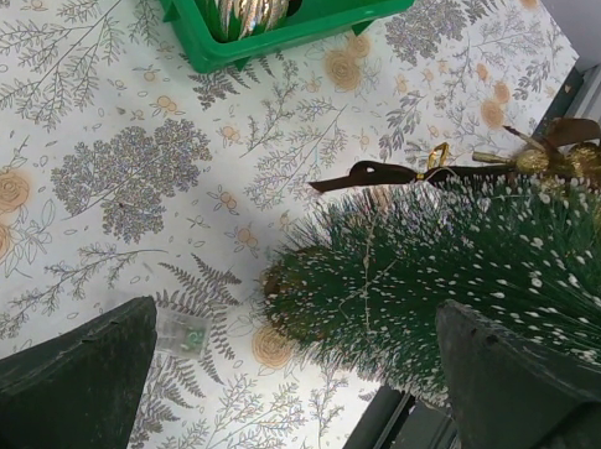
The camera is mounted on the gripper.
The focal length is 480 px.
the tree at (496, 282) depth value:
177 mm
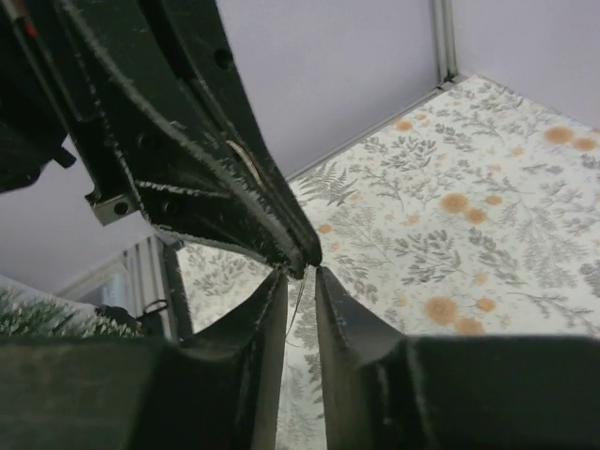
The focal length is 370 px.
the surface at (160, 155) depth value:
139 mm
